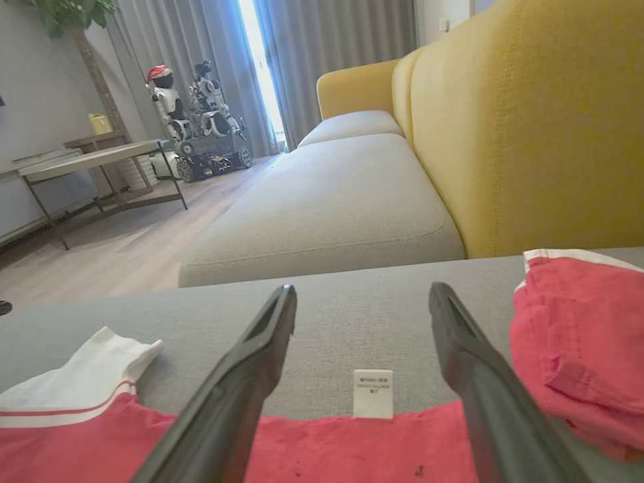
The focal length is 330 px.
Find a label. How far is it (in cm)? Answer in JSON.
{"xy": [371, 393], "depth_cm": 23.0}
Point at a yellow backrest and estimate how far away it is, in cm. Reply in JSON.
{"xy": [565, 127], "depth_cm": 42.8}
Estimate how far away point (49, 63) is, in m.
2.40
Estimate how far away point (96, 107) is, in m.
2.79
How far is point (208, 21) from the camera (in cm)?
309.8
